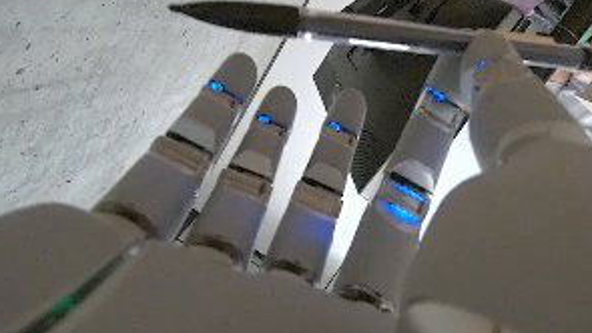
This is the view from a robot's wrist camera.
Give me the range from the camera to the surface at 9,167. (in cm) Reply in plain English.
Looks like 72.4cm.
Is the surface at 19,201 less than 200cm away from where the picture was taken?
yep
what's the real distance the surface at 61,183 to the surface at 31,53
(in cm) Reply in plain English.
37.3cm or so.
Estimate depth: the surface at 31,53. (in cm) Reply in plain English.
It's 61.0cm away.
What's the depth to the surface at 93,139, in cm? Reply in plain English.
Roughly 93.4cm from the viewpoint.
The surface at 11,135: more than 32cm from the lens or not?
yep
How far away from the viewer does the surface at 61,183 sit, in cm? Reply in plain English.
Estimated at 92.7cm.
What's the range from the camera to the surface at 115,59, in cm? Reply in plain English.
Depth: 81.9cm.
